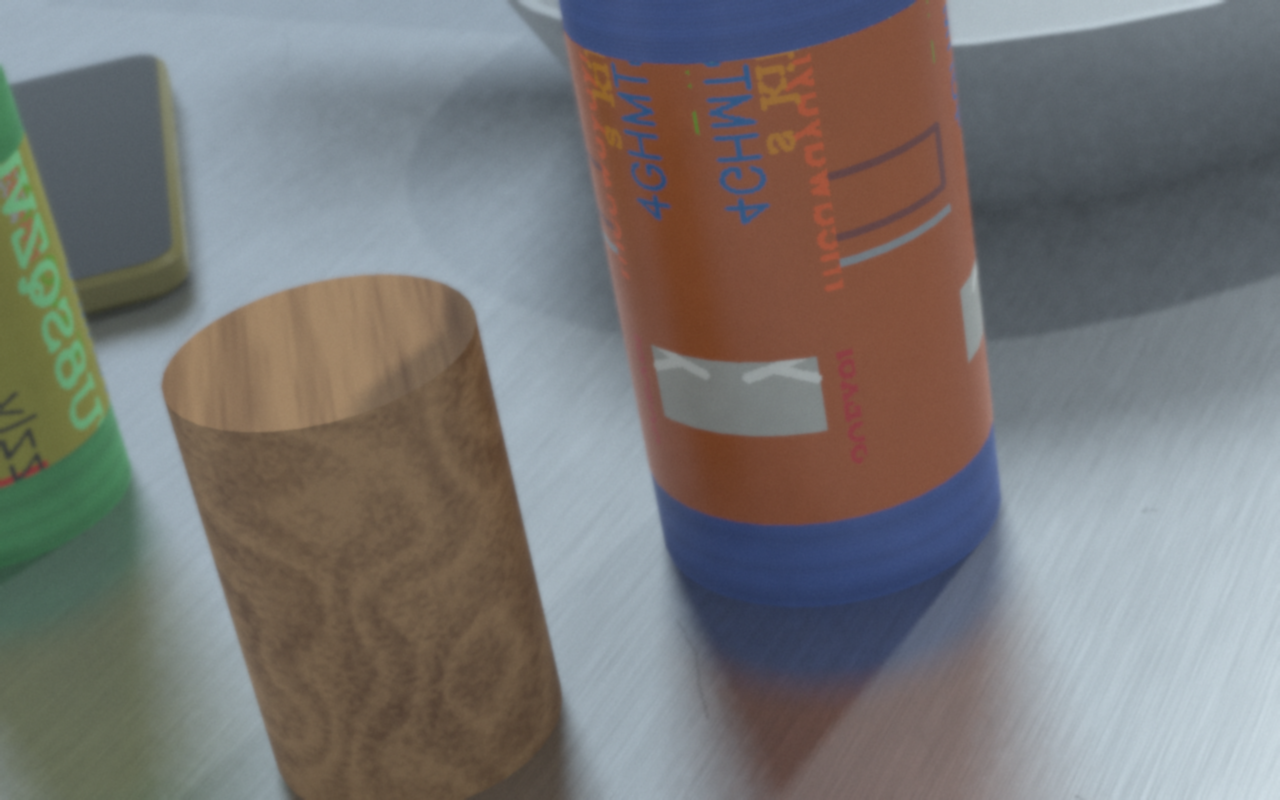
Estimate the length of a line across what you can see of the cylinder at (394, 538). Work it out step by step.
Real size: about 4.2 cm
Endpoints: (219, 579), (520, 510)
Apparent size = sqrt((520 - 219)^2 + (579 - 510)^2) = 309 px
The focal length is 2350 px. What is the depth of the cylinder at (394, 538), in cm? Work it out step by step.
Depth = focal length * real size / apparent size = 2350 * 4.2 / 309 = 31.9 cm
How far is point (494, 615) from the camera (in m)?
0.325
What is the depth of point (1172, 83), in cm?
43.7
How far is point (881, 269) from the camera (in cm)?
33.3
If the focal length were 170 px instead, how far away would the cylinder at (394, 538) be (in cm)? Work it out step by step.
Depth = focal length * real size / apparent size = 170 * 4.2 / 309 = 2.3 cm
